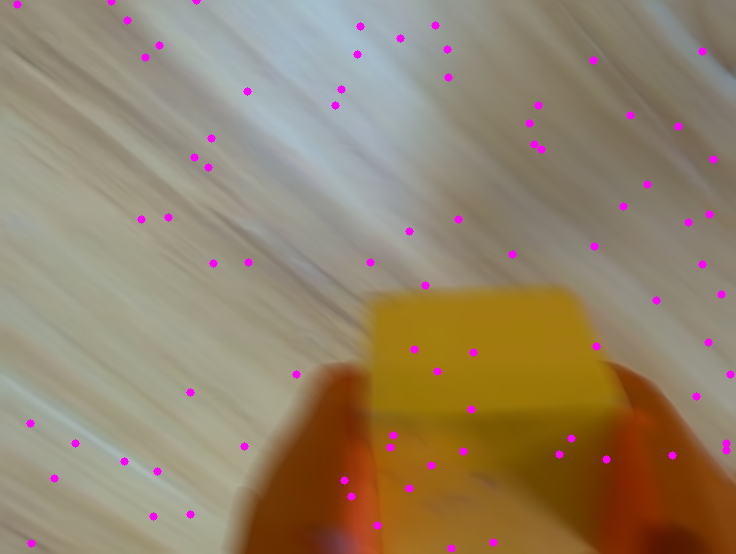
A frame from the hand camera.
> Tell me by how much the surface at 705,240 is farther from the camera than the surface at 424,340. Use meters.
0.069 metres farther.
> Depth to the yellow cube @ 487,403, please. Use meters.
Maybe 0.123 metres.
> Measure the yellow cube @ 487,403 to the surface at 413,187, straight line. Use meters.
Roughly 0.102 metres in a straight line.
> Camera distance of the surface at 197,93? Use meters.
It's about 0.212 metres away.
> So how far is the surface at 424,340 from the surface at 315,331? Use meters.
Approximately 0.102 metres.
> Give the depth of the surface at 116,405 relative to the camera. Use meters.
Roughly 0.260 metres.
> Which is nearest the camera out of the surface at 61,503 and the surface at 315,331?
The surface at 315,331 is closer to the camera.
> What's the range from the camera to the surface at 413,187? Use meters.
0.214 metres or so.
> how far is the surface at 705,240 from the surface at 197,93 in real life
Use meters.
They're about 0.143 metres apart.
